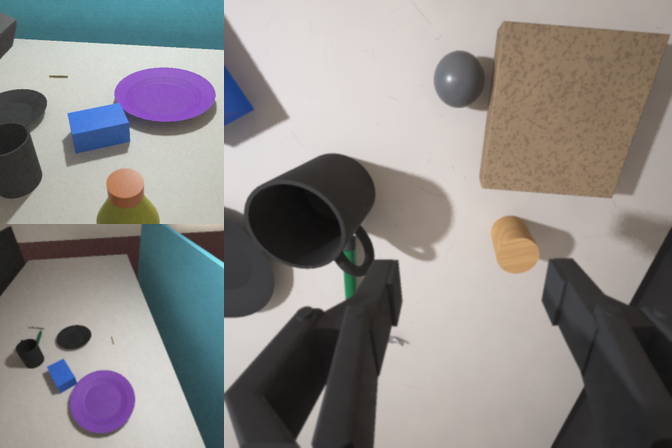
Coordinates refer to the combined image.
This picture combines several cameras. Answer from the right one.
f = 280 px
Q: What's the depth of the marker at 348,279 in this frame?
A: 31.1 centimeters
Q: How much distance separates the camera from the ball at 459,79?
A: 19.8 centimeters
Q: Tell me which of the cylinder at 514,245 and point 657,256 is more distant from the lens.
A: Point 657,256
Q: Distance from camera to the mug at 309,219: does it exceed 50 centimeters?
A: No
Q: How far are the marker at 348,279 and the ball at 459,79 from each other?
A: 23.5 centimeters
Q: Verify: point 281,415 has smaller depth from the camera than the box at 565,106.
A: Yes
